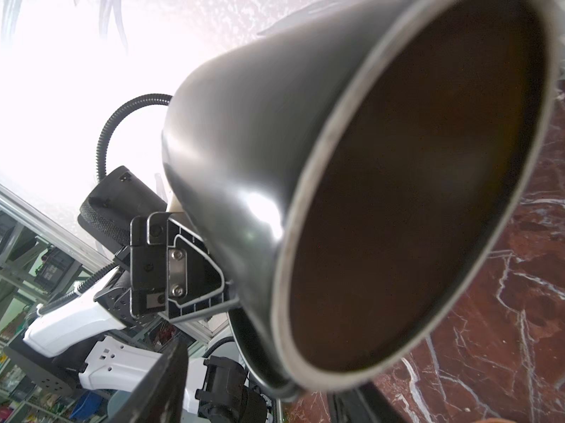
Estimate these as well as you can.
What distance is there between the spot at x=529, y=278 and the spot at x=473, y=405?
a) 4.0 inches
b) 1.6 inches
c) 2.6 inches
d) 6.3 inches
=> d
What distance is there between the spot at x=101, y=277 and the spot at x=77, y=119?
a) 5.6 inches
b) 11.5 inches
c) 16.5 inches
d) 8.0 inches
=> c
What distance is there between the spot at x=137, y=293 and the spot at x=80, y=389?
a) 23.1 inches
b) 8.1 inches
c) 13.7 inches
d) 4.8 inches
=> c
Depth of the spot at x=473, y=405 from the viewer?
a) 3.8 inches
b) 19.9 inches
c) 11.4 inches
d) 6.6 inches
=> c
